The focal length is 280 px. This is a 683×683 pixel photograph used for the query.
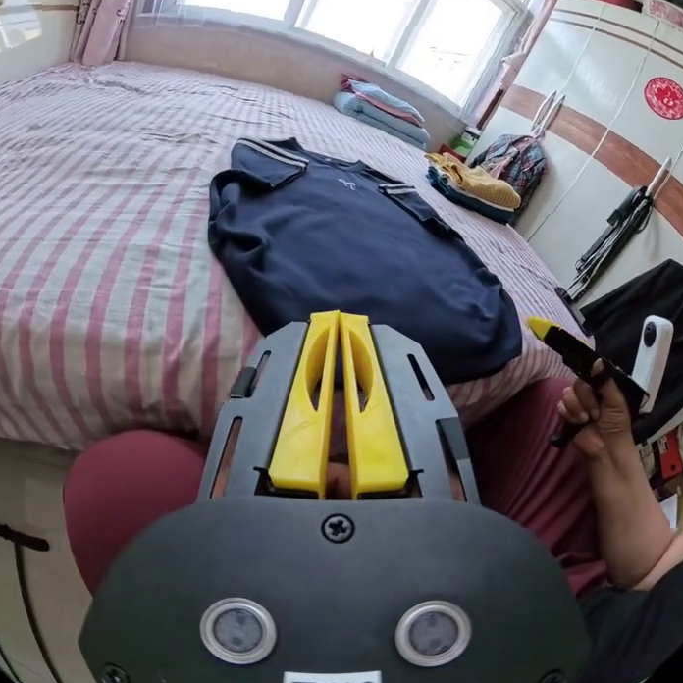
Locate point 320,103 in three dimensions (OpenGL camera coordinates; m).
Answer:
(-0.175, 2.212, -1.980)

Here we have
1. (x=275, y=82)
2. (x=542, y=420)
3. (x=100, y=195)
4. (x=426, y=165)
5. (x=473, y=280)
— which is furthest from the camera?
(x=275, y=82)

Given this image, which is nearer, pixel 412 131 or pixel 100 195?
pixel 100 195

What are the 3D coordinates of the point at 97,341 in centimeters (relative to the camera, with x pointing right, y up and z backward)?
(-29.9, -0.8, -26.0)

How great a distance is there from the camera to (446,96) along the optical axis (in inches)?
100.47

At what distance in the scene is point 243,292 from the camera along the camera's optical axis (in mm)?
362

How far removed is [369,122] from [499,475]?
268.4 cm

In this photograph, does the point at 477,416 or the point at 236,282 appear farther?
the point at 477,416

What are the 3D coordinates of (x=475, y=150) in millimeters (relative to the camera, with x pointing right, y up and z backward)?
(1698, 2301, -2672)

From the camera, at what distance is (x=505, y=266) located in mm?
968

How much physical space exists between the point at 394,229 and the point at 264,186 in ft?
1.24

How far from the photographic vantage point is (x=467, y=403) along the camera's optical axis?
604mm

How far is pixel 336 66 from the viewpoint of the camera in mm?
1964

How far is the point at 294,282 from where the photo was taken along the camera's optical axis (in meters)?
0.40

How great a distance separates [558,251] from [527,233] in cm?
39.9

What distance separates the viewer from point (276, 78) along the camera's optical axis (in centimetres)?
191.5

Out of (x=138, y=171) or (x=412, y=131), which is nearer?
(x=138, y=171)

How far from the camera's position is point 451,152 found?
287.7cm

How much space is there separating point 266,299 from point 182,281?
0.438 feet

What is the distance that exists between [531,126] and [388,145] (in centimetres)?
195.0

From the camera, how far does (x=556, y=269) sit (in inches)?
79.05

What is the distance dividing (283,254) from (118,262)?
270 millimetres

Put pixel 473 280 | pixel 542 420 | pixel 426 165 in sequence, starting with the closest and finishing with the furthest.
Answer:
pixel 542 420 → pixel 473 280 → pixel 426 165
